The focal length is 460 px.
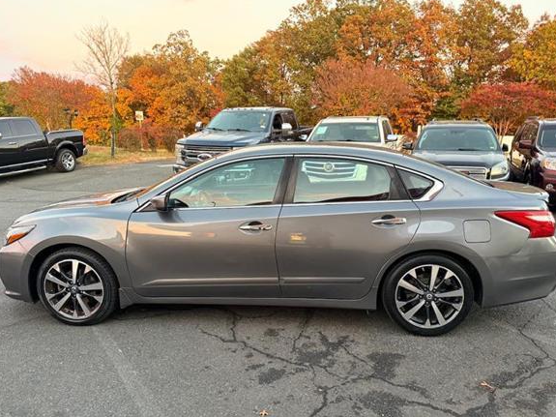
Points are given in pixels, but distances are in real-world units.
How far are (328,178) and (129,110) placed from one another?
1779 inches

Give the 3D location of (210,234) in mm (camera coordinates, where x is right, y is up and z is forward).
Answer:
(-545, -210, 3713)

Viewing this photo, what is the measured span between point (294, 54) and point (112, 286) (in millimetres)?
36773

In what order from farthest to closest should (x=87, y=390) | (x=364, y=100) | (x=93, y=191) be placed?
(x=364, y=100) > (x=93, y=191) > (x=87, y=390)

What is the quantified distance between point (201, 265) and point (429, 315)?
74.0 inches

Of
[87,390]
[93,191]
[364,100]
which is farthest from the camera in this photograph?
[364,100]

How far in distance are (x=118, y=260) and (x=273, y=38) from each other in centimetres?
4068

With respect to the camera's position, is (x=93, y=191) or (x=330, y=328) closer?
(x=330, y=328)

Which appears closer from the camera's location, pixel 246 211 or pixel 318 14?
pixel 246 211

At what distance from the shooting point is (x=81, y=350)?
3.55 meters

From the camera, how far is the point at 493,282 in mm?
3568

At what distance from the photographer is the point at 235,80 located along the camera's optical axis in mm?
42885

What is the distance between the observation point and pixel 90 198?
449cm

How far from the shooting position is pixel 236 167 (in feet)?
12.7

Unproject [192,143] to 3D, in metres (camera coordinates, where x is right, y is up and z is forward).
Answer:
(-2.01, 1.52, 10.92)

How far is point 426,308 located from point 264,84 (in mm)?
40436

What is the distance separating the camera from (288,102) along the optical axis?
122 feet

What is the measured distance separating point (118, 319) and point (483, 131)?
805 centimetres

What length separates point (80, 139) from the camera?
15.8 m

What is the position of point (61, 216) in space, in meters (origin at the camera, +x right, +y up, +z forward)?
(-1.86, -0.07, 3.96)

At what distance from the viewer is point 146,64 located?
45818 mm

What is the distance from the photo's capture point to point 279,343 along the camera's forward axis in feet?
11.9

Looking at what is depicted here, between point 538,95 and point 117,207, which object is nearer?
point 117,207
